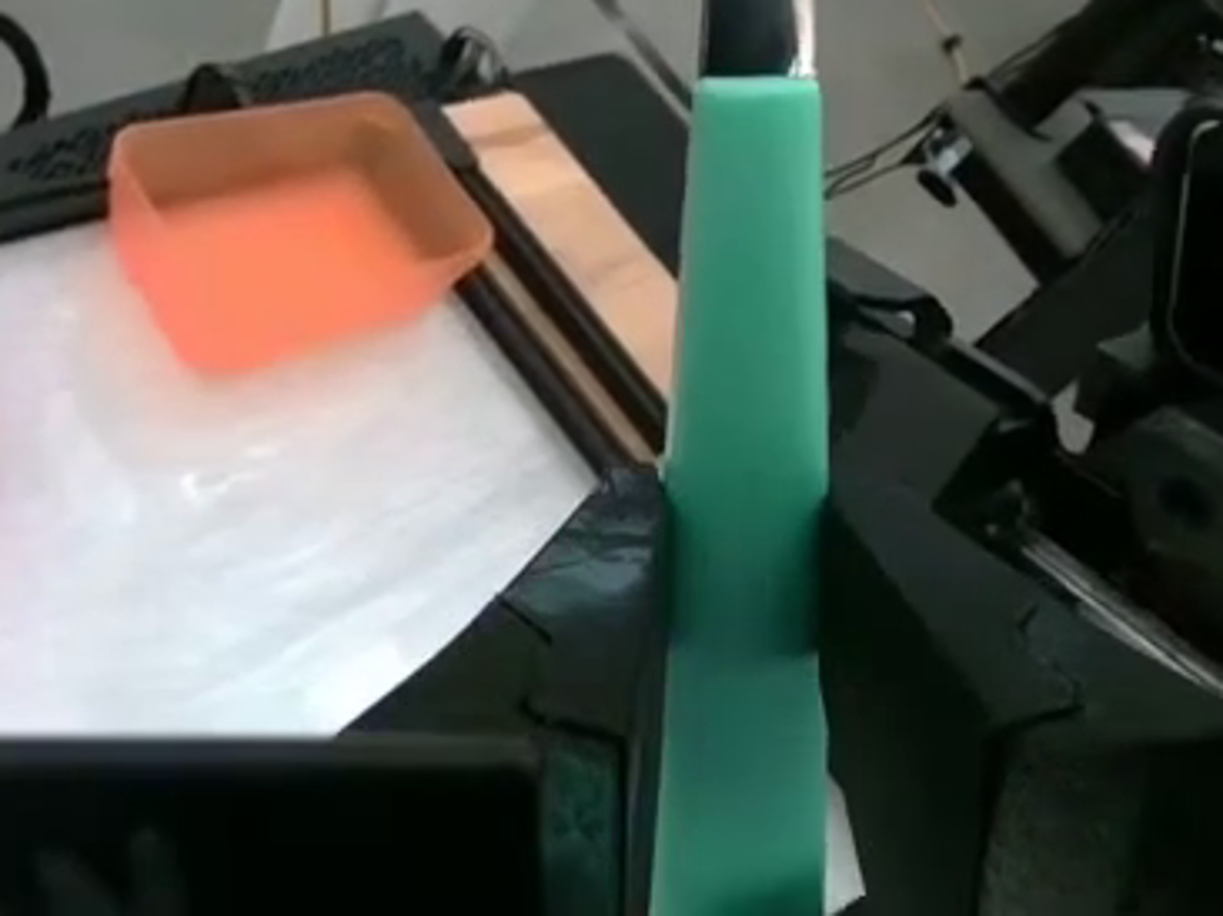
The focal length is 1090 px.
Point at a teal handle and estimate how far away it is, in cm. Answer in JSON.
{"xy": [743, 777], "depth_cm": 9.3}
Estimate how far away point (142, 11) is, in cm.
191.8
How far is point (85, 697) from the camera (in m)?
0.450
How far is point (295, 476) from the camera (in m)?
0.562
